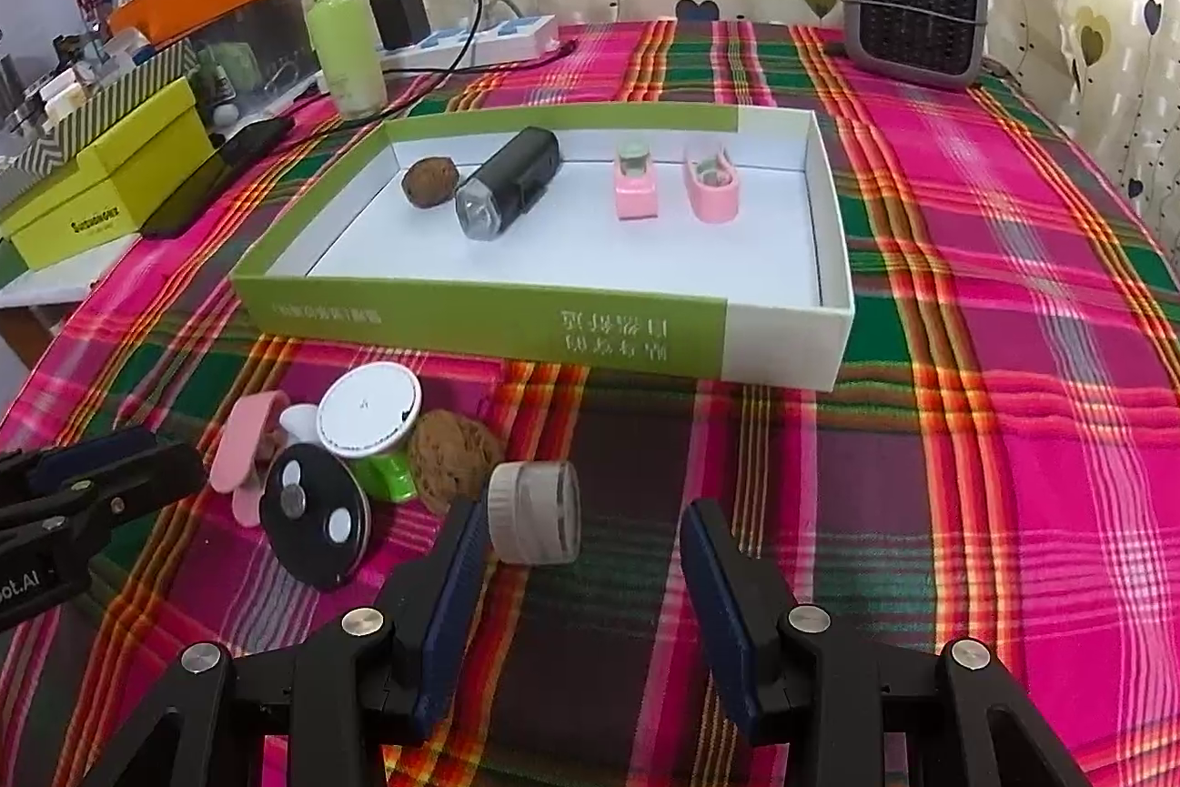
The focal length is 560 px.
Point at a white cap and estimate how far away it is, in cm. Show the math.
Position in the image: (536, 514)
Edge pixels: (531, 461), (531, 567)
Span in the image = 567 - 461 = 106 px
Physical span ~ 2.7 cm
Distance from the camera = focal length * physical span / span in the image = 560 * 2.7 / 106 = 14.3 cm
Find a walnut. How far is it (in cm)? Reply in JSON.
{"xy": [431, 182], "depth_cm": 26.5}
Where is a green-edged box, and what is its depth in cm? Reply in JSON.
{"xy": [493, 314], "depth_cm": 18.1}
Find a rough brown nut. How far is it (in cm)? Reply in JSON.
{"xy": [452, 459], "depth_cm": 14.4}
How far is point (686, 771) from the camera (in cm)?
10.6
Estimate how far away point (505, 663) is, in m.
0.130
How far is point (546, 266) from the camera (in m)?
0.233
